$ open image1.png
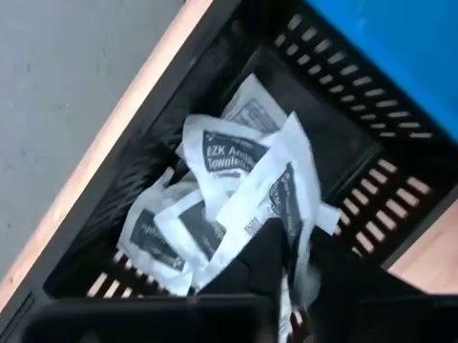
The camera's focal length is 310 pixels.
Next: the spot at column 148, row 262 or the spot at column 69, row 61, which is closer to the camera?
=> the spot at column 148, row 262
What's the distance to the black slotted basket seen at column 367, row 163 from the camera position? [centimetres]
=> 15.9 centimetres
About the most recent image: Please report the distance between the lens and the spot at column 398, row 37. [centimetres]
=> 14.4 centimetres
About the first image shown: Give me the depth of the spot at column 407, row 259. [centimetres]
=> 17.8 centimetres
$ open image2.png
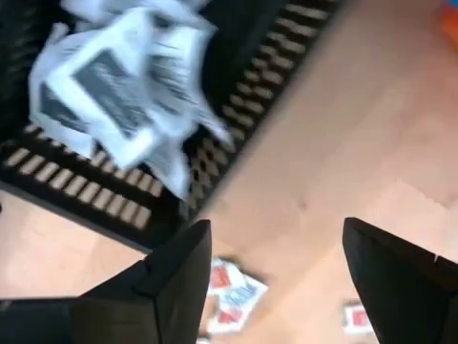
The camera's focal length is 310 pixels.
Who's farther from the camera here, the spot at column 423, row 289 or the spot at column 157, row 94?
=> the spot at column 157, row 94
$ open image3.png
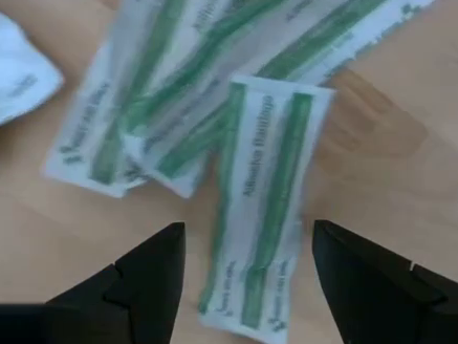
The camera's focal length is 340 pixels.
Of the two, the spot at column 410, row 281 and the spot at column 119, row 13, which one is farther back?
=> the spot at column 119, row 13
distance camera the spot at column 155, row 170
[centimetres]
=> 9.9 centimetres
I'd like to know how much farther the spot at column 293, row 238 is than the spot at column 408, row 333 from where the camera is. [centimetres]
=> 4.7 centimetres
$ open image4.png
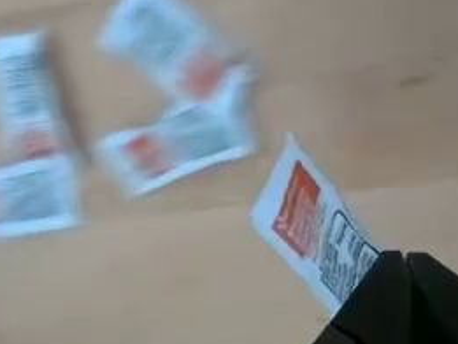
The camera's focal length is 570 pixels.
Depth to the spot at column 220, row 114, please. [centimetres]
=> 23.6 centimetres
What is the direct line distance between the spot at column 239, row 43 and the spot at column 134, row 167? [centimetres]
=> 7.2 centimetres
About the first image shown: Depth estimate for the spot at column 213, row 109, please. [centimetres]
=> 15.4 centimetres
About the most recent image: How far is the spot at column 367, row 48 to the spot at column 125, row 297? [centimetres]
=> 16.0 centimetres
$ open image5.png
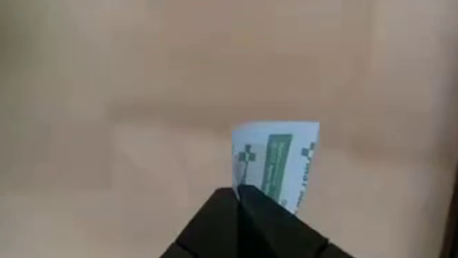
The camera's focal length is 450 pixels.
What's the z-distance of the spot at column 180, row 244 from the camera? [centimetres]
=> 7.3 centimetres
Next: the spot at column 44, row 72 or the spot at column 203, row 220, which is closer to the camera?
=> the spot at column 203, row 220
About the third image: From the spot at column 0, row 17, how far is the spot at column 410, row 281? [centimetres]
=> 11.7 centimetres
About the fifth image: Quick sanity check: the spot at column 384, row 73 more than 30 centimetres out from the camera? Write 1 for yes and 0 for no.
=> 0
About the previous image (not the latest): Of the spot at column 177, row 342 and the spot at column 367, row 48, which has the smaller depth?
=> the spot at column 367, row 48
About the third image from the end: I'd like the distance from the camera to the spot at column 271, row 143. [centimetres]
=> 10.0 centimetres
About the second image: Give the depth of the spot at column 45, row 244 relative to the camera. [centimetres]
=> 21.4 centimetres
